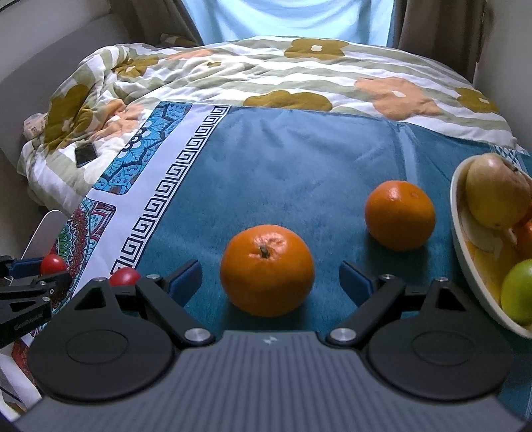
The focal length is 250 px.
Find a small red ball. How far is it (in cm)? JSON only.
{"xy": [126, 275], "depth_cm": 17.0}
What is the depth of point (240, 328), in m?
0.162
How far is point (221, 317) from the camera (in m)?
0.168
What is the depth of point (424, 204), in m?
0.161
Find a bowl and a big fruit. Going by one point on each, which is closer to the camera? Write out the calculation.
Bowl: pixel (477, 248), depth: about 16.7 cm
Big fruit: pixel (266, 267), depth: about 14.0 cm
Compare the depths: 14.0 < 16.7
Answer: big fruit
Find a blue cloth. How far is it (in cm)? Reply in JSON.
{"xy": [361, 21], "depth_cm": 112.0}
